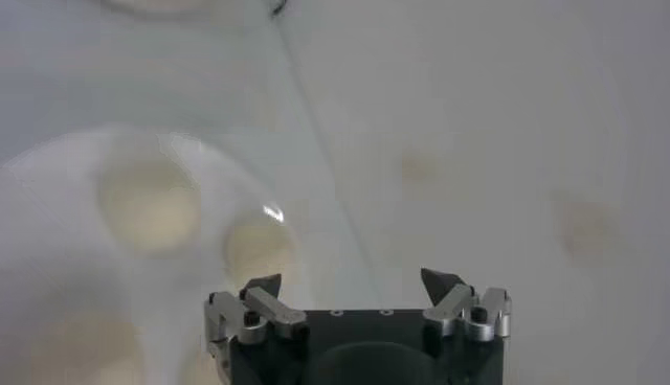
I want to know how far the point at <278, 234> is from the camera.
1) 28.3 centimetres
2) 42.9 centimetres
2)
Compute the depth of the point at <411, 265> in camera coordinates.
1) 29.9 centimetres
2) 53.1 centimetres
2)
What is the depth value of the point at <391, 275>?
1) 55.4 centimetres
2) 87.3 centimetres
1)
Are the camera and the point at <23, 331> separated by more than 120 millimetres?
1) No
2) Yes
2)
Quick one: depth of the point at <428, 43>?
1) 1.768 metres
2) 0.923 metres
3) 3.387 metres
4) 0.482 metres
4)
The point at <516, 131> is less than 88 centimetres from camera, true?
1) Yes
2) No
1)
